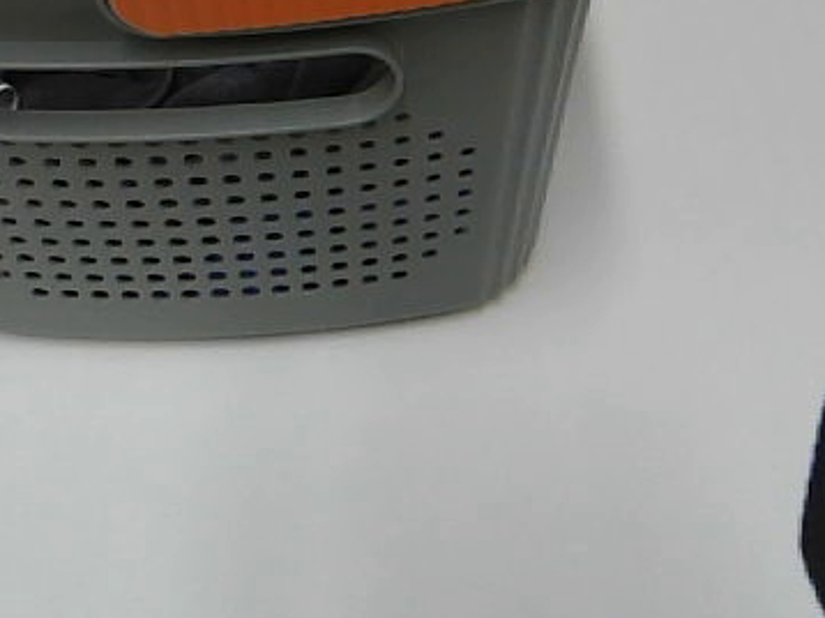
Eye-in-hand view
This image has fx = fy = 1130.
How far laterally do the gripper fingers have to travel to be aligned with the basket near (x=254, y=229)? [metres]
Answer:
left by 0.030
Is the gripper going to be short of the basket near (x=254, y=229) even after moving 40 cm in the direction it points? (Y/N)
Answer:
N
